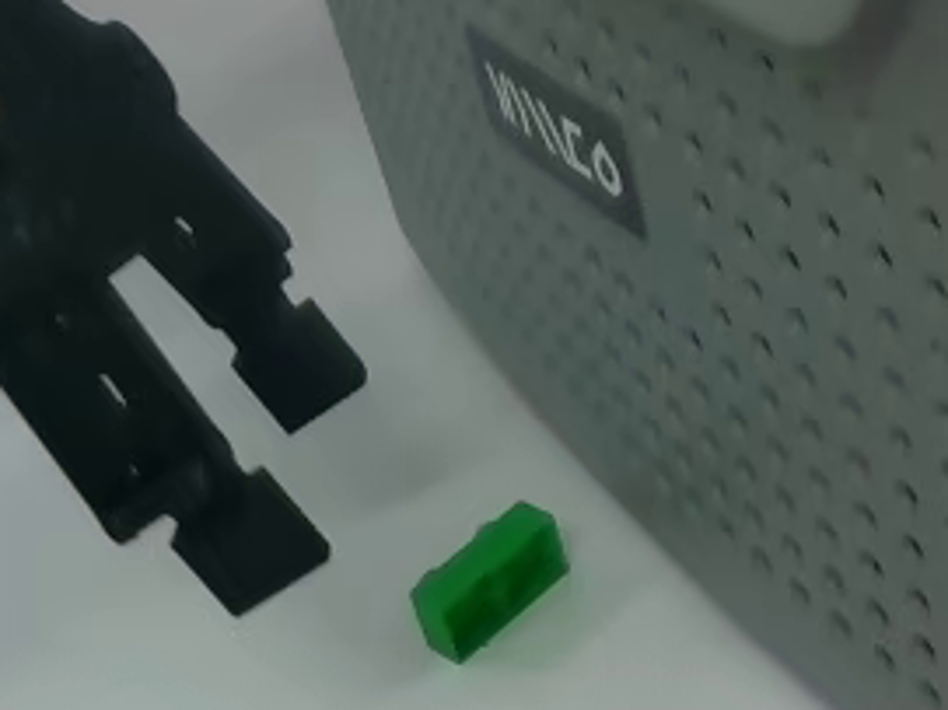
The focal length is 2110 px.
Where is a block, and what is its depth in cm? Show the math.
Location: (487, 585)
Edge pixels: (425, 636), (555, 524)
Apparent span = sqrt((555 - 425)^2 + (636 - 524)^2) = 172 px
Actual span: about 3.4 cm
Distance from the camera = focal length * actual span / apparent span = 2110 * 3.4 / 172 = 41.7 cm
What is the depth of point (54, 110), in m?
0.33
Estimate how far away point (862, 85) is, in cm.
24.8
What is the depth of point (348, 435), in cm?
47.5
